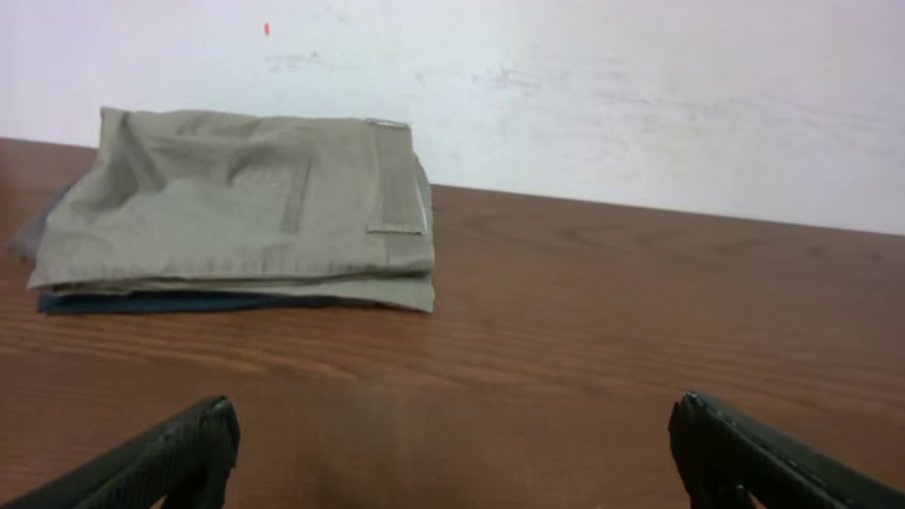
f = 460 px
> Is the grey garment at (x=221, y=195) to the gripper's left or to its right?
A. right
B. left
B
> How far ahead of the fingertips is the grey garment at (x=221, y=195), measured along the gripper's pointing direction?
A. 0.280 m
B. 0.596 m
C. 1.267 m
A
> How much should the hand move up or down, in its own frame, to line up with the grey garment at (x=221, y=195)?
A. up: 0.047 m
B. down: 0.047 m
B
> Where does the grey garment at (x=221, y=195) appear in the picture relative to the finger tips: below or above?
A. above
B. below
A
